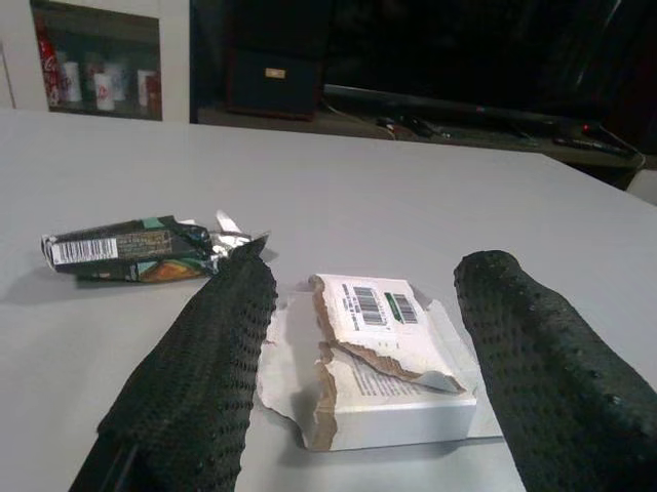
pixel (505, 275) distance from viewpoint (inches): 3
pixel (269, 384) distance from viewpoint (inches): 8
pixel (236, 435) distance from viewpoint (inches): 3
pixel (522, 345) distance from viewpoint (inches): 3
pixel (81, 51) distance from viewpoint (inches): 38
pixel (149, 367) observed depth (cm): 6
